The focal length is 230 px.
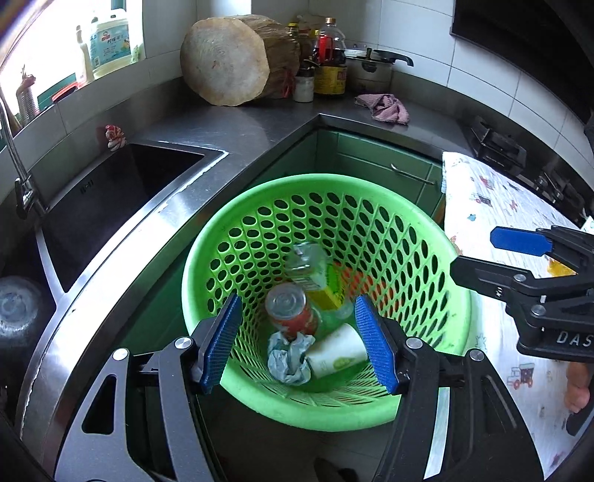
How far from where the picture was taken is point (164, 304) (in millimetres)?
256

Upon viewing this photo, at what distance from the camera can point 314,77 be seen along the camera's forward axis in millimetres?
583

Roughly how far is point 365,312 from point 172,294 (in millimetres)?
263

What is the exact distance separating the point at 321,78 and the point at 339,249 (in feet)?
1.85

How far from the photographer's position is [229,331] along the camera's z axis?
0.10 m

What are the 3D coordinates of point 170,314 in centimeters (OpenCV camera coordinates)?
(-17.9, 10.5, 26.9)

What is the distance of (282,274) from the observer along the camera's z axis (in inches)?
13.93

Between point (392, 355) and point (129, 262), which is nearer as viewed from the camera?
point (392, 355)

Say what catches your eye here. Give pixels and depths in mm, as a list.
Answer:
- wooden block [230,59]: 447 mm
- white paper cup [338,350]: 297 mm
- steel sink [111,200]: 449 mm
- yellow-green label [330,293]: 324 mm
- red can [291,310]: 294 mm
- green perforated basket [260,208]: 265 mm

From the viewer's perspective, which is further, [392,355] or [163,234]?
[163,234]

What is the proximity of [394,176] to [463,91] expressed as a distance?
63.7 cm

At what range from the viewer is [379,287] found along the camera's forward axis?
1.071 ft

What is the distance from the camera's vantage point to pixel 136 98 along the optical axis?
1.512 ft

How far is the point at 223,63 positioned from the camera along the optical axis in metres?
0.47

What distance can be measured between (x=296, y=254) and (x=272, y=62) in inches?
17.98

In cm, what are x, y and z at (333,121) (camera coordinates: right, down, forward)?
(8.8, -30.3, 52.9)

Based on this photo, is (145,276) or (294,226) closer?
(145,276)

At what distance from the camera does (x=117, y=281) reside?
0.20 meters
